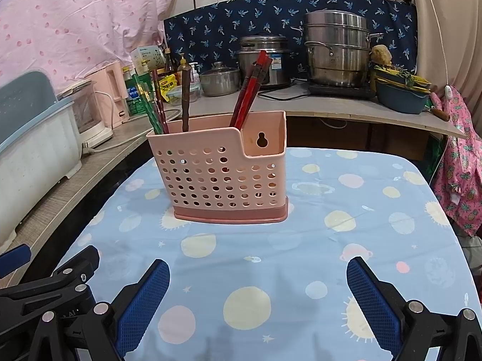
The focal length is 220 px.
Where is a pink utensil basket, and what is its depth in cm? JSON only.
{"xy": [222, 174], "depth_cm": 27.8}
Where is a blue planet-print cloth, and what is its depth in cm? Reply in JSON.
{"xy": [258, 332], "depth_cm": 19.7}
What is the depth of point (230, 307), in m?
0.221
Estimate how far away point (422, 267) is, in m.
0.221
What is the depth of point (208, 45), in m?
1.026
